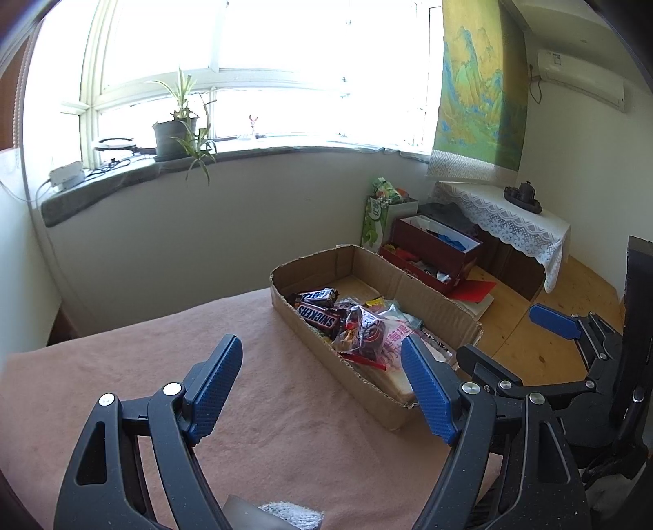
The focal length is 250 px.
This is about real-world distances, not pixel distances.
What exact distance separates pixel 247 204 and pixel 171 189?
0.769 ft

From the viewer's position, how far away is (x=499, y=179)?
1.401m

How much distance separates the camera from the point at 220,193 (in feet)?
2.131

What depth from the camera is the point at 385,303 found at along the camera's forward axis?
0.365 m

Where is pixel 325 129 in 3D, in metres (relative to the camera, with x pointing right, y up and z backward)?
(0.021, 0.935, -1.472)

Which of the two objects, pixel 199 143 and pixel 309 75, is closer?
pixel 199 143

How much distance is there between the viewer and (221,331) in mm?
319

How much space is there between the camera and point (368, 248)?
1.016 m

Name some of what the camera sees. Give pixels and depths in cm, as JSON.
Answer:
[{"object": "box", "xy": [441, 310], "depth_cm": 31.3}]

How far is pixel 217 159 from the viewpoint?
1.954 feet

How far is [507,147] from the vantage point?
4.265ft

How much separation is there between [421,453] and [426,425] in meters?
0.035

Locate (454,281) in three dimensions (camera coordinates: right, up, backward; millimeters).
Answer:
(454, -37, -778)

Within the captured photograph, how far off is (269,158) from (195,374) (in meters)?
0.708

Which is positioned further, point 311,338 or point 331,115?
point 331,115

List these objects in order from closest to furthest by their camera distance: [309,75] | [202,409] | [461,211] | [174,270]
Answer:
1. [202,409]
2. [174,270]
3. [461,211]
4. [309,75]

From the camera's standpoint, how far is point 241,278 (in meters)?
0.821

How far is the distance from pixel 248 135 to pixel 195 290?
921 millimetres
